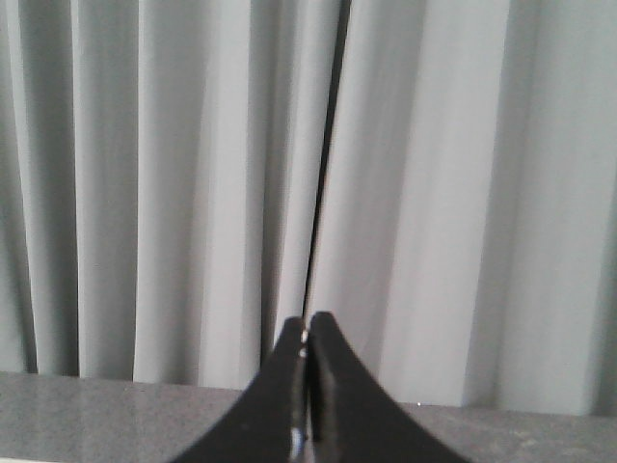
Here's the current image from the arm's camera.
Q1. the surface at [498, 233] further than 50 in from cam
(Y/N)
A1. N.

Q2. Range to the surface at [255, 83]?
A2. About 24.6 in.

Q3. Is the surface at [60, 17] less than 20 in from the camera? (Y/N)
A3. N.

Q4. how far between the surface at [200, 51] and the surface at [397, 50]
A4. About 10.6 in.

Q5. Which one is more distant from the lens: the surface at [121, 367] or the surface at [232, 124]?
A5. The surface at [121, 367].

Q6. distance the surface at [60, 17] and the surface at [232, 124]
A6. About 11.4 in.

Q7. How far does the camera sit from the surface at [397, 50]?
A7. About 25.1 in.

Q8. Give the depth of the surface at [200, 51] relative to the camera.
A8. About 25.8 in.

